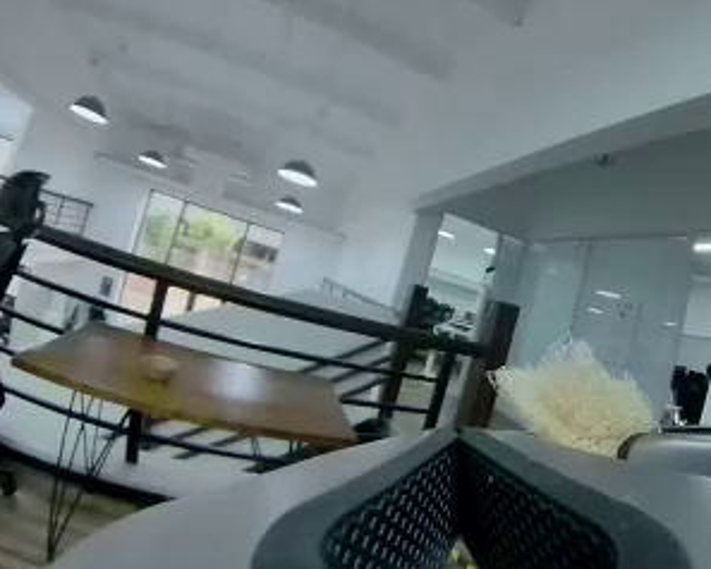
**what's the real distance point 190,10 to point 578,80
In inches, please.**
roughly 181.9 in

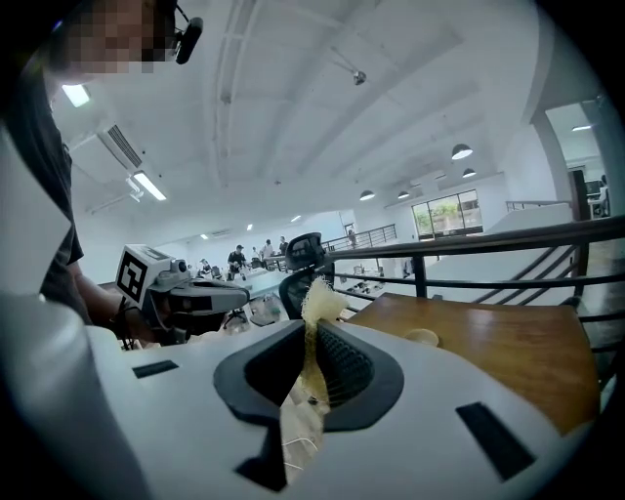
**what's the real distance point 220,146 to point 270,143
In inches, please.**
roughly 44.5 in

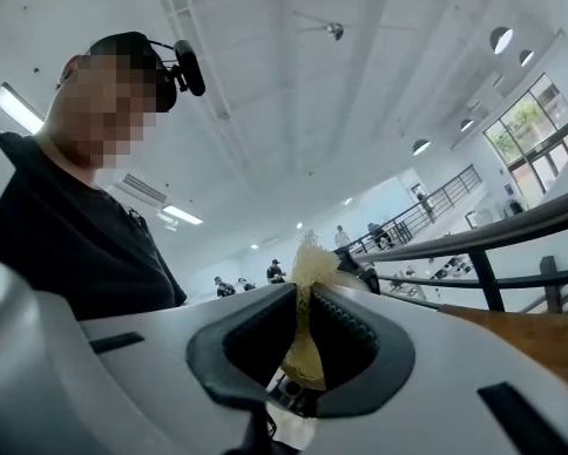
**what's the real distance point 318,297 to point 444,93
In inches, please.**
roughly 260.4 in

